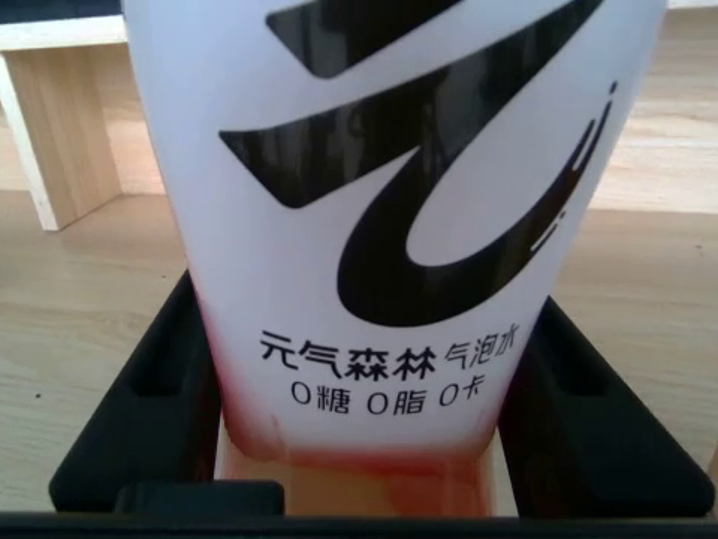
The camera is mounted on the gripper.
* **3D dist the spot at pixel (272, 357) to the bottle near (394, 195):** 3.2 cm
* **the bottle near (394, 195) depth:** 5.7 cm
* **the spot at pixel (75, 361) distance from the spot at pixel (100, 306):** 5.9 cm
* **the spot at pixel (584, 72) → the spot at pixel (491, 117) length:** 1.1 cm
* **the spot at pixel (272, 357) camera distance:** 7.2 cm
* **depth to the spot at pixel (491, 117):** 5.4 cm
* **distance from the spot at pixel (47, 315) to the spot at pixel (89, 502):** 30.4 cm
